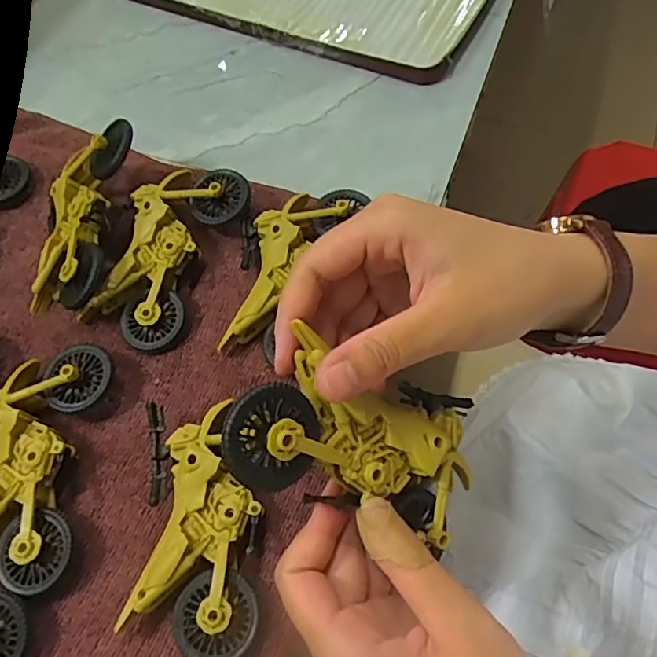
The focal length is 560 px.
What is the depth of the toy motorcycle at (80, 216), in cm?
32.8
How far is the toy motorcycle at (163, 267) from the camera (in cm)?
32.3
